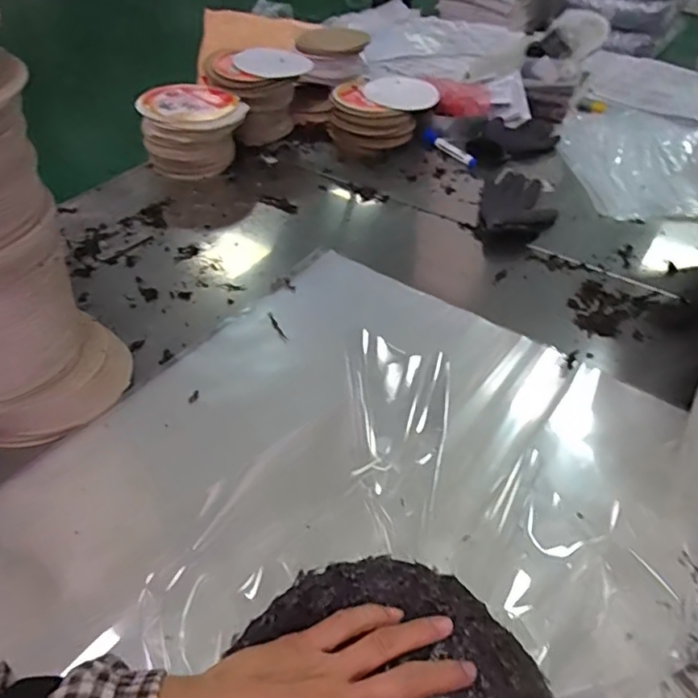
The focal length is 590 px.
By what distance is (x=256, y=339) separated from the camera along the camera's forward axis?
68.3cm

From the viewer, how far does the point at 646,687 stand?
16.65 inches

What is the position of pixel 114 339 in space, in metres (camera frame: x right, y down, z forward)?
(-0.248, -0.010, 0.623)

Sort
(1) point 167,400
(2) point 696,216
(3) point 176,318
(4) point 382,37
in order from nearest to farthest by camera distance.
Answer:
(1) point 167,400 < (3) point 176,318 < (2) point 696,216 < (4) point 382,37

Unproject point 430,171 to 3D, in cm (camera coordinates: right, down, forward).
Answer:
(13.9, -30.6, 101.1)

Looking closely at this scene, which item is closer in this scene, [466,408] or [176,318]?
[466,408]

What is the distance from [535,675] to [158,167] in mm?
870

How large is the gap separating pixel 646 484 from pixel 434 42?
129.1 centimetres

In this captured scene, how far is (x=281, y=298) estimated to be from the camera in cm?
73.9

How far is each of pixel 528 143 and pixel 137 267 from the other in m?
0.750

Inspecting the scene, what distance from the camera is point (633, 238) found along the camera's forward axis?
887mm

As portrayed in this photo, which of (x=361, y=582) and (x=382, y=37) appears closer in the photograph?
(x=361, y=582)

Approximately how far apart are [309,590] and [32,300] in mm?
333

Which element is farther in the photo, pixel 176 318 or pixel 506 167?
pixel 506 167

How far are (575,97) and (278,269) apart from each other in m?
0.808

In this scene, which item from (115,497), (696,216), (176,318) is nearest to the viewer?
(115,497)

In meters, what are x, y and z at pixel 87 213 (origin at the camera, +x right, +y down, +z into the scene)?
(-0.390, -0.202, 0.875)

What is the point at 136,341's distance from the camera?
2.256 feet

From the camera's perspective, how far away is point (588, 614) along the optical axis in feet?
1.507

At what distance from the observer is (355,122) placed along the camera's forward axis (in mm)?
1045

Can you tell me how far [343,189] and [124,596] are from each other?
0.690 m

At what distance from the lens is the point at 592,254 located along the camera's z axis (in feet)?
2.819

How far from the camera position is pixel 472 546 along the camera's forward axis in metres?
0.496
